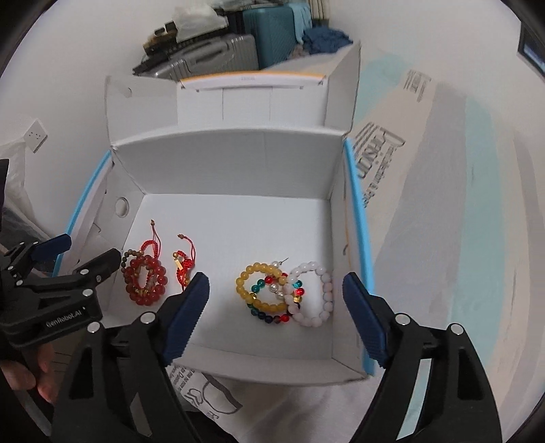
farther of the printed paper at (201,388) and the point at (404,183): point at (404,183)
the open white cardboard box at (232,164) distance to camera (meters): 0.267
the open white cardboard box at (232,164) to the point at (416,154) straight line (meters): 0.389
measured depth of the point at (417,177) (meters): 0.339
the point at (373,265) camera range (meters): 0.256
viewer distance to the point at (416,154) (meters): 0.375
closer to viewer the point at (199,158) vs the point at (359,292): point at (359,292)
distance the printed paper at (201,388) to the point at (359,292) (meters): 0.245
